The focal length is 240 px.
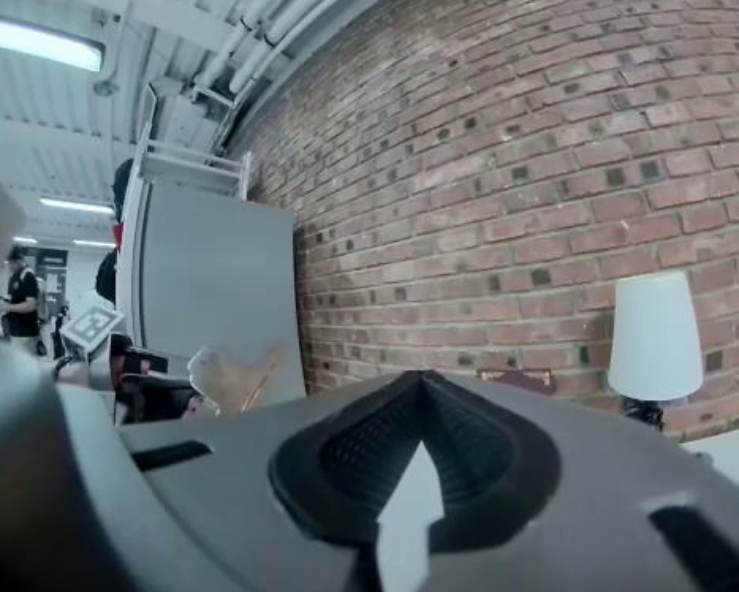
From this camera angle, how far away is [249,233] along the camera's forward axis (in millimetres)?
765

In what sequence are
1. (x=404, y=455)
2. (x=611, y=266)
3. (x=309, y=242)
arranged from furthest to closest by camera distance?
(x=309, y=242) > (x=611, y=266) > (x=404, y=455)

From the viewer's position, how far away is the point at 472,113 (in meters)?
0.460

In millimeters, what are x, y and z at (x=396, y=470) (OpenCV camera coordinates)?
(9, 77, 96)

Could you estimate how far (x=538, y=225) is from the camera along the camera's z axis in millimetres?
400

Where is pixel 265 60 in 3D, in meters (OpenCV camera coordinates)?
(-0.682, -1.286, 0.963)

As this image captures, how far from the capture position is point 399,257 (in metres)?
0.651

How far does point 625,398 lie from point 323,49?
6.059ft

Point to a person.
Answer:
(19, 299)

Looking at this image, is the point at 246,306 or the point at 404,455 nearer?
the point at 404,455

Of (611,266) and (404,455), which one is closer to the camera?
(404,455)

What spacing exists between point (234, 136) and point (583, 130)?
8.136 feet

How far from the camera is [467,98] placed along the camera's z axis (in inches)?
18.16

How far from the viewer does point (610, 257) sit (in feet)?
1.020

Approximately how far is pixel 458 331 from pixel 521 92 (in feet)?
2.025

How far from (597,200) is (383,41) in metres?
0.982

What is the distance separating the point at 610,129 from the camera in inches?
10.09

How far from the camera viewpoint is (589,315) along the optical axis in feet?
1.152
